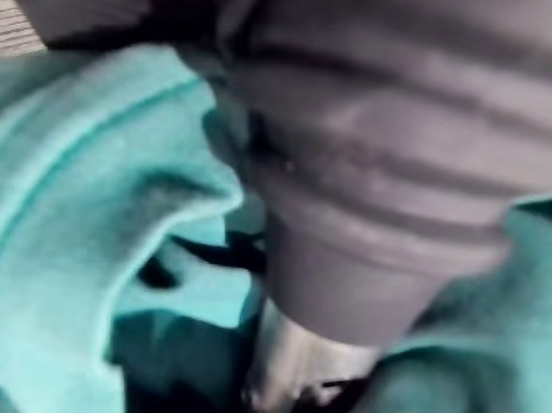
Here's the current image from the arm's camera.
| range to point [28, 285] | 0.062 m |
| camera range to point [63, 202] | 0.063 m |
| depth to point [497, 308] | 0.070 m |
| depth diff point [197, 354] - point [351, 191] | 0.024 m |
| dist point [152, 72] to point [210, 182] | 0.021 m |
| true distance point [497, 308] to point [351, 191] | 0.041 m |
| point [152, 72] z-depth | 0.064 m |
